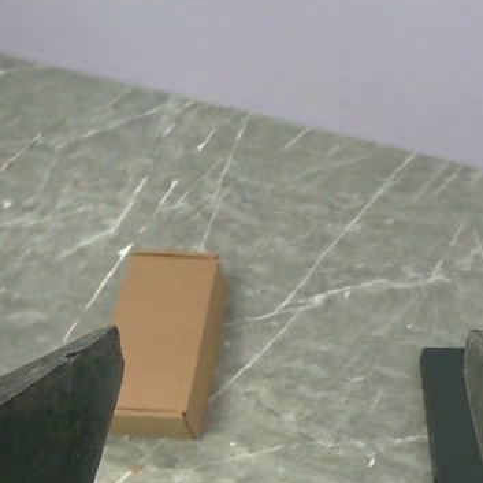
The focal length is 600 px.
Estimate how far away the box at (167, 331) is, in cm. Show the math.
Actual span ≈ 18.8 cm
Endpoints: (161, 437), (173, 251)
Apparent span = √((173 - 161)² + (437 - 251)²) = 186 px
Distance from the camera = focal length × actual span / apparent span = 600 × 18.8 / 186 = 60.6 cm
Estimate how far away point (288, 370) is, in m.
0.597
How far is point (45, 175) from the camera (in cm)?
76.5
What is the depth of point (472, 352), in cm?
14.0
